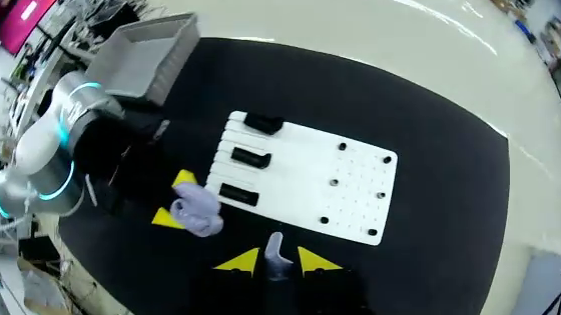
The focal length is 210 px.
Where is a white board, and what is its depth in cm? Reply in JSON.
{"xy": [314, 181], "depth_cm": 32.6}
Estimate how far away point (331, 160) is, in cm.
33.0
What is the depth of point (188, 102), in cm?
37.5
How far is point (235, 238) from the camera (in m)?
0.319
